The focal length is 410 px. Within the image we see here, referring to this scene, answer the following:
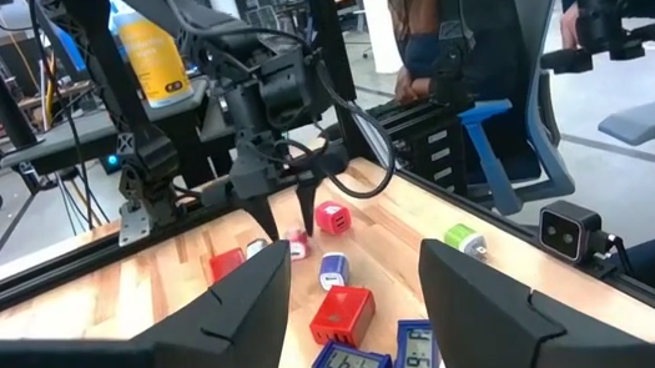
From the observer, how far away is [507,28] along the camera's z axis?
102.3 cm

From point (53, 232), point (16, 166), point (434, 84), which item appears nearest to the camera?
point (434, 84)

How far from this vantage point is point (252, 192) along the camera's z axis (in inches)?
17.74

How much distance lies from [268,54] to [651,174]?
2.09m

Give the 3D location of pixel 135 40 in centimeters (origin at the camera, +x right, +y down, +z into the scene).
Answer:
(-41.4, -30.9, 85.8)

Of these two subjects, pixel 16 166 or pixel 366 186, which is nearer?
pixel 366 186

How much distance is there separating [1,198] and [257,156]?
494.7 cm

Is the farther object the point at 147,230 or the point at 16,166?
the point at 16,166

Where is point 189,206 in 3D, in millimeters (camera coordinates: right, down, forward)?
(-245, 40, 711)

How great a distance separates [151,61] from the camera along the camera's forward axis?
2.912ft

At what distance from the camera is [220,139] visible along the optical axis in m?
0.95

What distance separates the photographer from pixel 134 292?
554mm

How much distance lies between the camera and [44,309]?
0.57 m

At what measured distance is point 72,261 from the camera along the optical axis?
2.136ft

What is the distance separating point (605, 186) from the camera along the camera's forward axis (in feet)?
6.12

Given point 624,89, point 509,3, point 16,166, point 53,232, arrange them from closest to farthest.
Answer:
point 16,166
point 509,3
point 624,89
point 53,232

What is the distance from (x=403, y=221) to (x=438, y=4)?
2.274 feet

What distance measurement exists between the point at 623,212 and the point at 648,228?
0.13m

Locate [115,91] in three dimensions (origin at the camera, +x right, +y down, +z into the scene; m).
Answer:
(-0.302, -0.131, 0.567)

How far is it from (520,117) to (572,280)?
34.89 inches

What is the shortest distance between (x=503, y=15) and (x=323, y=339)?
957mm

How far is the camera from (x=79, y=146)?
35.58 inches

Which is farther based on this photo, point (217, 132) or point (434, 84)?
point (217, 132)
